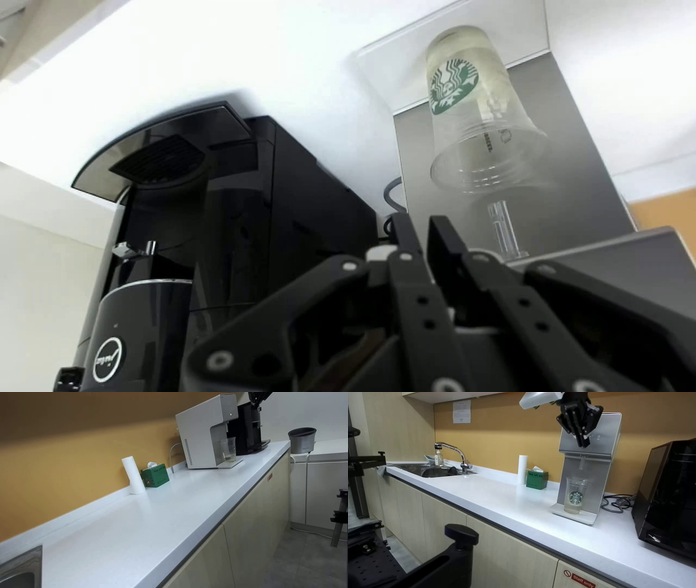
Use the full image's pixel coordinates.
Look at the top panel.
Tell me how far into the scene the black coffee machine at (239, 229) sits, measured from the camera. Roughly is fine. About 42 cm.
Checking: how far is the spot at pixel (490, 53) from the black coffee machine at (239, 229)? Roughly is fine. About 30 cm.
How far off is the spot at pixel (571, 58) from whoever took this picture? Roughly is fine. About 44 cm.
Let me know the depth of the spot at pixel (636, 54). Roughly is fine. About 44 cm.
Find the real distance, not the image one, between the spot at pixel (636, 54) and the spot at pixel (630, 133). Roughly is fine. About 16 cm.
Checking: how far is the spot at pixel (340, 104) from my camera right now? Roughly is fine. About 48 cm.
